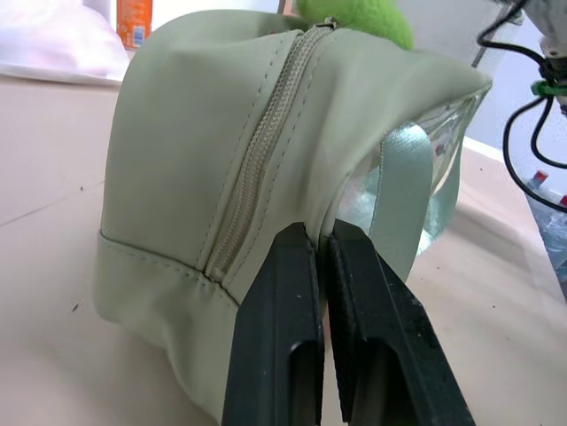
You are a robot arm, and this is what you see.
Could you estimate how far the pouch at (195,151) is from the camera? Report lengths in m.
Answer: about 0.110 m
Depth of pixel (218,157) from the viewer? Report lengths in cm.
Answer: about 10.8 cm
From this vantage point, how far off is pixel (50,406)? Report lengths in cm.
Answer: about 13.9 cm
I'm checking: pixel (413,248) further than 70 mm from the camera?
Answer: yes
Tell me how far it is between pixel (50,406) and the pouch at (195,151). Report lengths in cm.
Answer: about 12.3 cm
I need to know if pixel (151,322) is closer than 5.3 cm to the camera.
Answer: no
